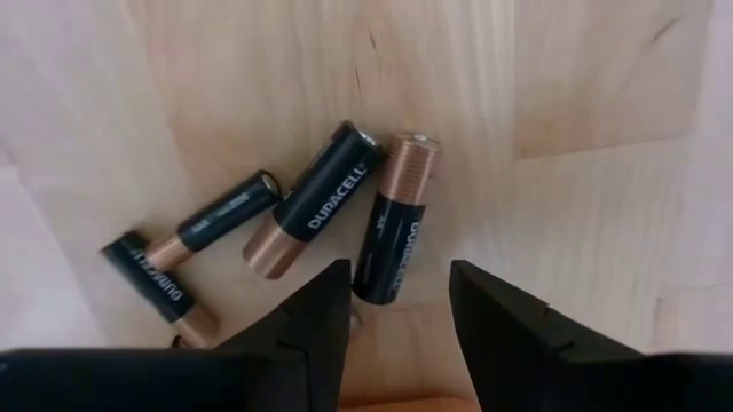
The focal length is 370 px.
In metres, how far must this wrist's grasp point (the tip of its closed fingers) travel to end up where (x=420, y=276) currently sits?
0.010

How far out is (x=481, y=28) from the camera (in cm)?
9.1

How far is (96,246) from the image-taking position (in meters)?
0.113

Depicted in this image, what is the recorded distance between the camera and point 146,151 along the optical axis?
10.2cm

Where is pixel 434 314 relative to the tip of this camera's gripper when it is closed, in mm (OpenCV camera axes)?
(11, 16, 13)

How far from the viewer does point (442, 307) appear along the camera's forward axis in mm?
121

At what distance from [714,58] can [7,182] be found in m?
0.194

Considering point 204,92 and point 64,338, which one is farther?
point 64,338

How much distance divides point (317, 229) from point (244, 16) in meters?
0.056

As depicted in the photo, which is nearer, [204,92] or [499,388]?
[499,388]

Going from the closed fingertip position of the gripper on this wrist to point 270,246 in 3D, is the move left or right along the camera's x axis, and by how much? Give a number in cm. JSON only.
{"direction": "left", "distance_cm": 3.7}

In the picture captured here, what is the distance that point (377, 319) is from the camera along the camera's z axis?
0.403 feet

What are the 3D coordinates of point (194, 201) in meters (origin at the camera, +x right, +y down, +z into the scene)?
(-0.051, -0.002, 0.108)

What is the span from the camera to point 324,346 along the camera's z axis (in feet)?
0.221

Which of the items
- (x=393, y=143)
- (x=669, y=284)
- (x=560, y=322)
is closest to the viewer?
(x=560, y=322)

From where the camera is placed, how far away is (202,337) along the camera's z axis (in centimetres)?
12.0

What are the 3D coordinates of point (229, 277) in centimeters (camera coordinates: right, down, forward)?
(-4.4, 2.2, 11.7)

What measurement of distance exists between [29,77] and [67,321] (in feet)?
0.258

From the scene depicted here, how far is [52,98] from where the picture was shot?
9.7cm

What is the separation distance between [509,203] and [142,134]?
0.343ft

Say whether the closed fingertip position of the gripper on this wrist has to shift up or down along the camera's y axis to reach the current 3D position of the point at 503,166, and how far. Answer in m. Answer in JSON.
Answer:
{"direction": "up", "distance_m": 0.030}

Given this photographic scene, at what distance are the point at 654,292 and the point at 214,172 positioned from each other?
14.1 centimetres

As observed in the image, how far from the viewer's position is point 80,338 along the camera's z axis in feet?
0.415

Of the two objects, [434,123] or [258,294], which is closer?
[434,123]

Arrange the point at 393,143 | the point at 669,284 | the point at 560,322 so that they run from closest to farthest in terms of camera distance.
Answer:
the point at 560,322 → the point at 393,143 → the point at 669,284

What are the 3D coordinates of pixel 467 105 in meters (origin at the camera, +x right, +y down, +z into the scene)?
(0.026, -0.027, 0.097)
